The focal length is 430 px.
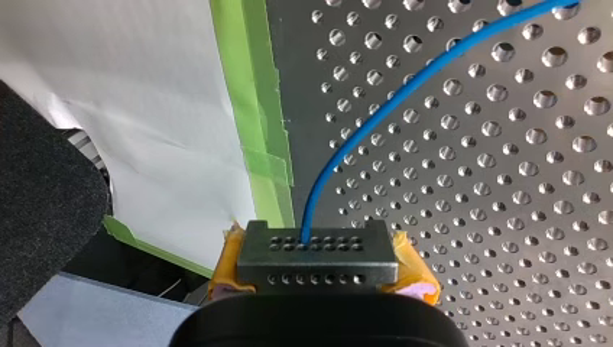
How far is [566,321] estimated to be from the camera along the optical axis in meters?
0.28

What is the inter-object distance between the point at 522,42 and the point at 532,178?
0.238 feet

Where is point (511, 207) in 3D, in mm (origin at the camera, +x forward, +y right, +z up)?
(239, 111, -12)

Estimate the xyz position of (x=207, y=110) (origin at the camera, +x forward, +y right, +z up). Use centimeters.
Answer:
(32.3, -7.5, 5.6)

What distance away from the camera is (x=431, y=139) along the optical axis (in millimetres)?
237

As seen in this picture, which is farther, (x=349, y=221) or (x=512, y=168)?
(x=349, y=221)

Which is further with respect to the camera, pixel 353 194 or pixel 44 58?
pixel 44 58

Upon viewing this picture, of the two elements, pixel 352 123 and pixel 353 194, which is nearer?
pixel 352 123

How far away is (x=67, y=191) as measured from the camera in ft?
1.67

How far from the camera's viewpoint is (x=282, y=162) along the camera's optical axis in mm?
314

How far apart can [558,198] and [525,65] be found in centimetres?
7.5

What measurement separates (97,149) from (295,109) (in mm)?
343

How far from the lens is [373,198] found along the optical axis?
290 mm

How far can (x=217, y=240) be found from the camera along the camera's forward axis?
457mm

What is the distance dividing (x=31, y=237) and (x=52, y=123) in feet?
0.44

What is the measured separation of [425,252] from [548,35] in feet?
0.55

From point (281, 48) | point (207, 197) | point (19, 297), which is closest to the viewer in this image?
point (281, 48)

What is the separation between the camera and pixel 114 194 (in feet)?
1.81

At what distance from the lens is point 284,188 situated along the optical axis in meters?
0.33

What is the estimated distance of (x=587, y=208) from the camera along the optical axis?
0.22m

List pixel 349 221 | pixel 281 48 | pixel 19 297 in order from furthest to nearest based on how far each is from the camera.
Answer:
pixel 19 297 → pixel 349 221 → pixel 281 48

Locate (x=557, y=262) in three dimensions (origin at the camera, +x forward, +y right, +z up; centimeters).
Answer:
(24.8, 14.1, -4.4)

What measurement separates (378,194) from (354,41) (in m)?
0.10
